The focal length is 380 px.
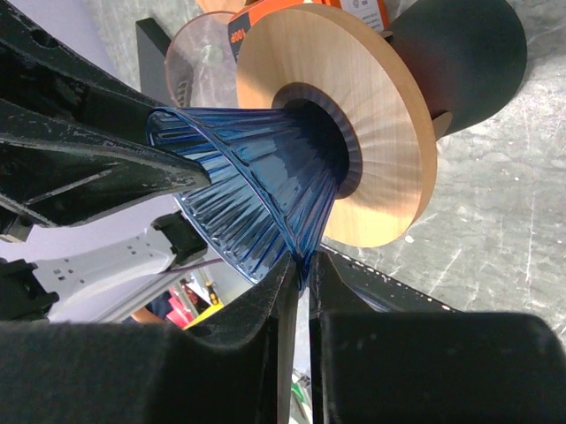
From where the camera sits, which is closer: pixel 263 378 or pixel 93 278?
pixel 263 378

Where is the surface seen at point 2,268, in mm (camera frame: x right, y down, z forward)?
(-309, 63, 455)

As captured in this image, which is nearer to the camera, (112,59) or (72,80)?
(72,80)

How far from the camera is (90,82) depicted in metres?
0.169

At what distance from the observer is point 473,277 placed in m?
0.347

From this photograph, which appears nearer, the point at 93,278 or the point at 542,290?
the point at 542,290

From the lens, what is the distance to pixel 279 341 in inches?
3.26

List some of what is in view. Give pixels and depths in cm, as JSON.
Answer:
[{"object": "black stand", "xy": [462, 53], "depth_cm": 19.6}]

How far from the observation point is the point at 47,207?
7.43 inches

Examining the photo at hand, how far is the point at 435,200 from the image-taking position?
334mm

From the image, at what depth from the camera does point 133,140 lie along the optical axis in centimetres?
18.1

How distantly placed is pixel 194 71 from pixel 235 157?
284 mm

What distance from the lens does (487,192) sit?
288mm

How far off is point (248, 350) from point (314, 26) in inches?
5.18

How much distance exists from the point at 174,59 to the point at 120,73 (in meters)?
0.488

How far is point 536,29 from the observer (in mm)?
207

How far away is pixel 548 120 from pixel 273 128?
0.609 feet

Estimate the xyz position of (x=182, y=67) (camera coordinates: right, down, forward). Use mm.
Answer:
(-95, -139, 377)
